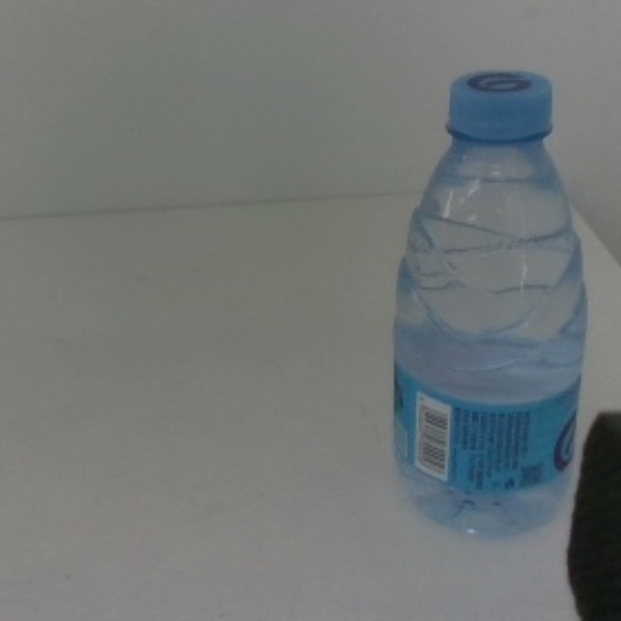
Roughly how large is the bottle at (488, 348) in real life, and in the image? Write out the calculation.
Real size ~ 16.5 cm
Endpoints: (478, 535), (504, 73)
Size in pixels = sqrt((504 - 478)**2 + (535 - 73)**2) = 463 px
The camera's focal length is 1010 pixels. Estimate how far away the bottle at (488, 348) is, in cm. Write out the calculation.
Distance = focal length * real size / size in pixels = 1010 * 16.5 / 463 = 36.0 cm
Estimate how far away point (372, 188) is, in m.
0.659
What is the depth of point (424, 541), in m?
0.366
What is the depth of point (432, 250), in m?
0.340
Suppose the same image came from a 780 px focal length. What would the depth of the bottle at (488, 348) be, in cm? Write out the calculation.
Distance = focal length * real size / size in pixels = 780 * 16.5 / 463 = 27.8 cm
